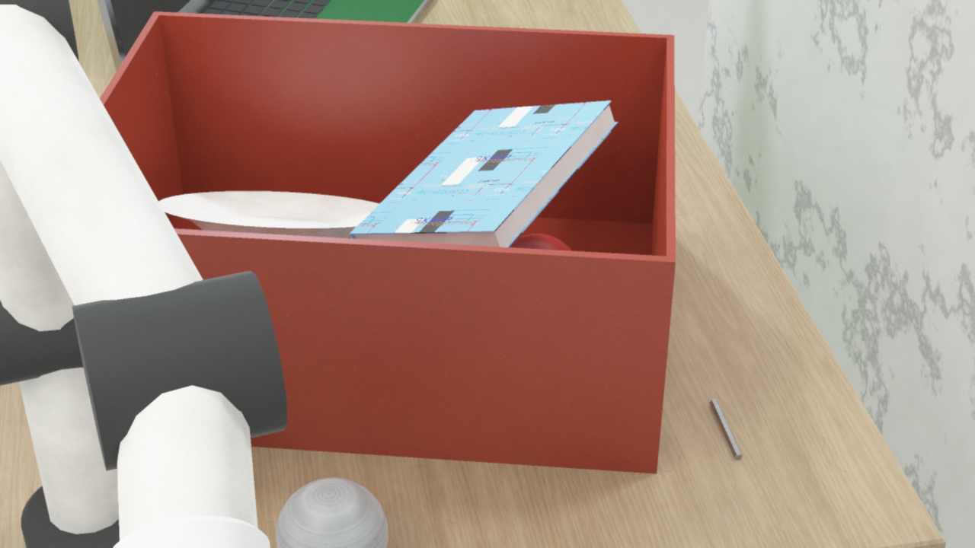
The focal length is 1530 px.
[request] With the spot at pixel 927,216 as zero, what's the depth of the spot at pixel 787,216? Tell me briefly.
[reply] 36.0 cm farther.
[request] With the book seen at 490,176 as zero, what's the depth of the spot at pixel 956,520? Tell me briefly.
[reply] 37.2 cm farther.
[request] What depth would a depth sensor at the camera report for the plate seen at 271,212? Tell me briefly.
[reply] I'd estimate 115.9 cm.
